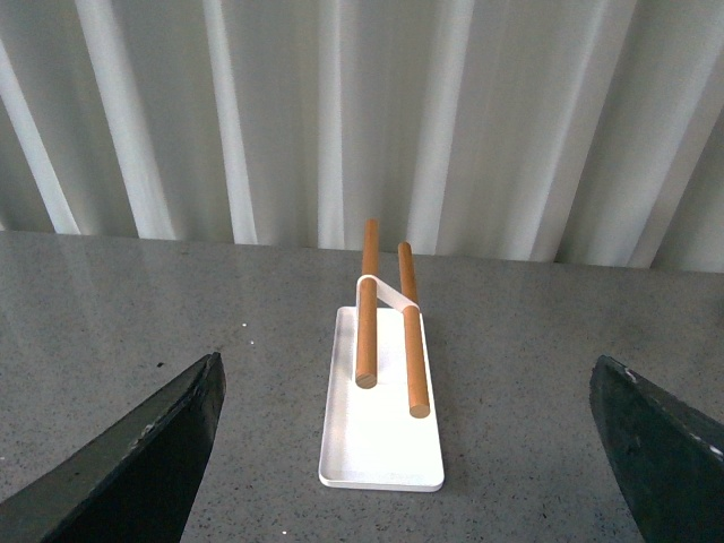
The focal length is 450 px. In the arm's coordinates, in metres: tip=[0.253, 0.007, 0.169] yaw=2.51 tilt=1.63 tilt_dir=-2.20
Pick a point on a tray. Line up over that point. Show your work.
Tray: pixel (379, 454)
Spot straight below the gripper: below the image
Gap right in the image ~ 0.014 m
Gap up in the image ~ 0.209 m
Image right, in the arm's axes = (cos(yaw), sin(yaw)) = (cos(2.51), sin(2.51)) = (-0.807, 0.590)
Image up, in the arm's axes = (-sin(yaw), cos(yaw)) = (-0.590, -0.807)
Move = gap right * image right + gap up * image up = 0.014 * (-0.807, 0.590) + 0.209 * (-0.590, -0.807) = (-0.135, -0.160) m
Target = tip + move = (0.253, 0.007) + (-0.135, -0.160) = (0.118, -0.153) m
Length of the move = sqrt((-0.135)**2 + (-0.160)**2) = 0.209 m
Lined up already (within 0.02 m)? 0.209 >= 0.02, so no
